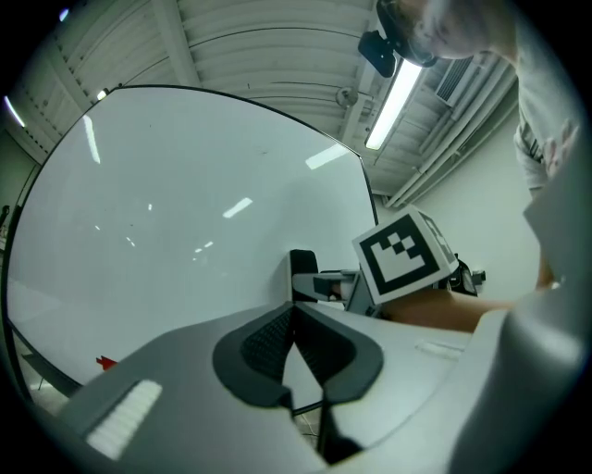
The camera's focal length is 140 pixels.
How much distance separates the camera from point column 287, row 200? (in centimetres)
31cm.
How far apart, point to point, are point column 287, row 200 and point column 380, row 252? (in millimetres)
243mm.
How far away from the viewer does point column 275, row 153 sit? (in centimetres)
34cm.
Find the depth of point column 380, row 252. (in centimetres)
11cm.
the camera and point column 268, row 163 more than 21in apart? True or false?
False.
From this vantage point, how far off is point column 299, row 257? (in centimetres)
24cm.
